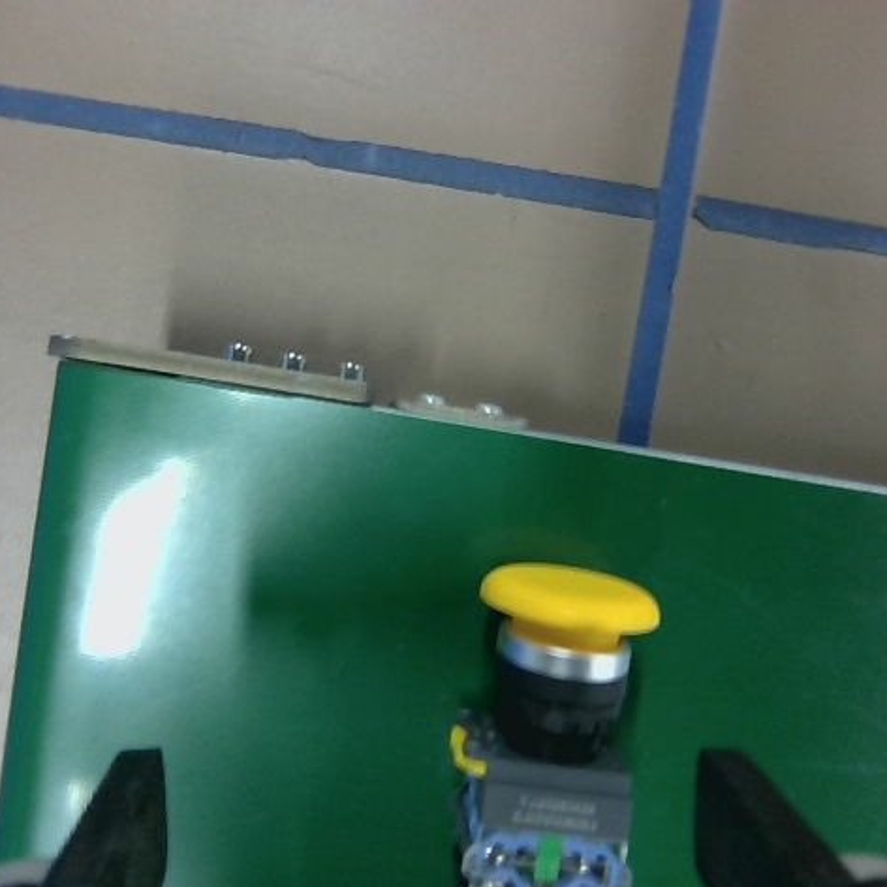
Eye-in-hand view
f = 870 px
Could you tell me whether the yellow cap near x=560, y=606 would fit into a gap 2 in wide? Return a boolean.
true
So how far away from us is the yellow cap near x=560, y=606 in this picture? No need to be exact. Tell me briefly.
Seen from the camera, the yellow cap near x=560, y=606 lies at a depth of 8 in.
